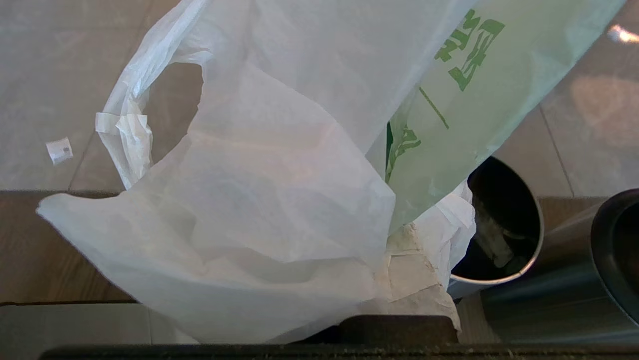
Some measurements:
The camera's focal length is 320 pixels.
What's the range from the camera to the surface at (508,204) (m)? It's 0.452 meters away.
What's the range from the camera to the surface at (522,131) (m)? It's 0.819 meters away.
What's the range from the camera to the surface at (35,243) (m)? It's 0.718 meters away.
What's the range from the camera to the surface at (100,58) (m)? It's 1.002 meters away.
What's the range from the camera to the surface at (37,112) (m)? It's 0.901 meters away.
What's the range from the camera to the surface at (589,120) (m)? It's 0.870 meters away.
